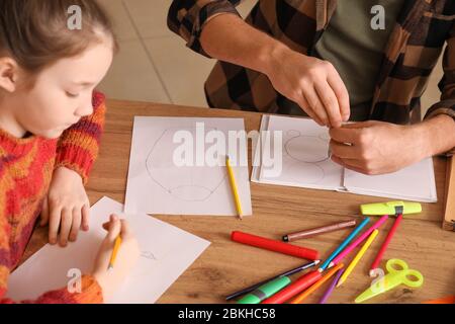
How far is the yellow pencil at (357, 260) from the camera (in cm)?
78.0
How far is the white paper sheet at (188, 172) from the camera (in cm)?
89.5
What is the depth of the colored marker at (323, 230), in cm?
81.0
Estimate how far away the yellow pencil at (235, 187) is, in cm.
87.6
